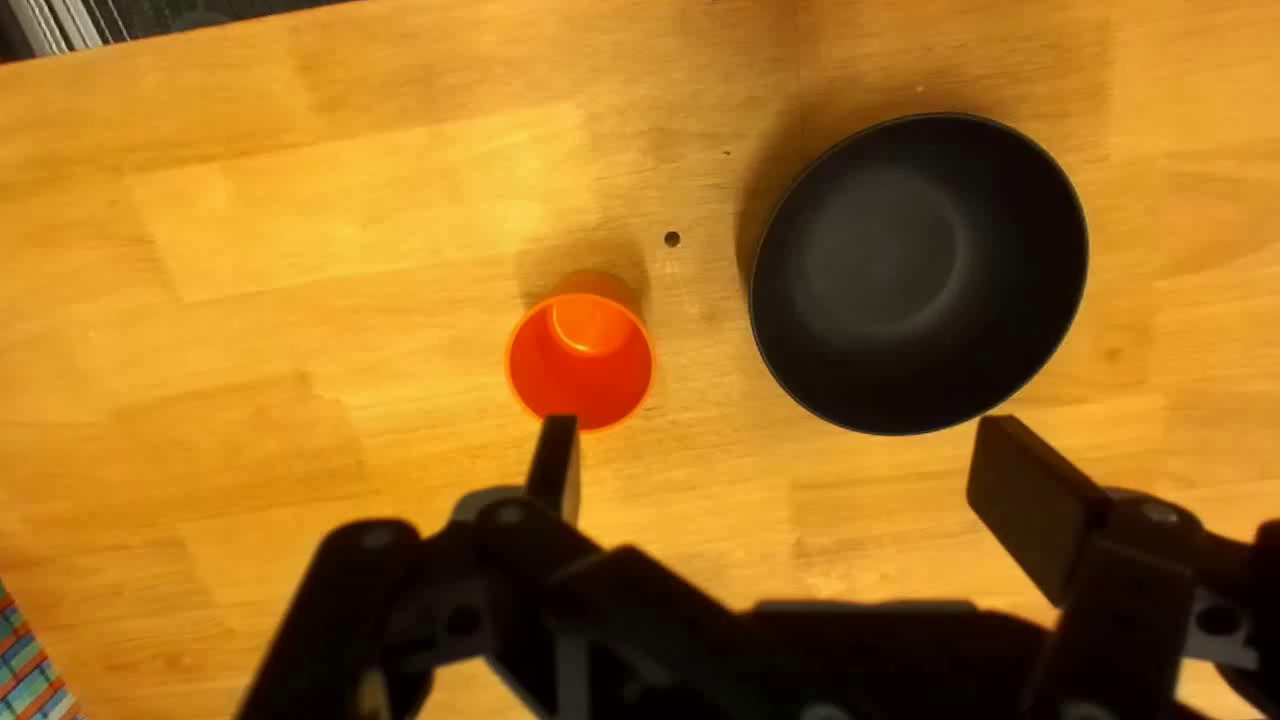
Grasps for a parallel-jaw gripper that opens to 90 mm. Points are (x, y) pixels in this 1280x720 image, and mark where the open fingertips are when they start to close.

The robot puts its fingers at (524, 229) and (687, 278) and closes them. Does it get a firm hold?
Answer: No

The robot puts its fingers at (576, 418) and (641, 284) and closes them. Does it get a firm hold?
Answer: Yes

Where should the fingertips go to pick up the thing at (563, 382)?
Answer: [[506, 326], [663, 364]]

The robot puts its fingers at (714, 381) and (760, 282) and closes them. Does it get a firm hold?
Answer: No

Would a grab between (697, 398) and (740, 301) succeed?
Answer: No

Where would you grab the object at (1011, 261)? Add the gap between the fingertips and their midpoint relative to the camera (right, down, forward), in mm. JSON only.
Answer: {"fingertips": [[778, 397], [856, 319]], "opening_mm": 63, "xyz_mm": [99, -2, 417]}

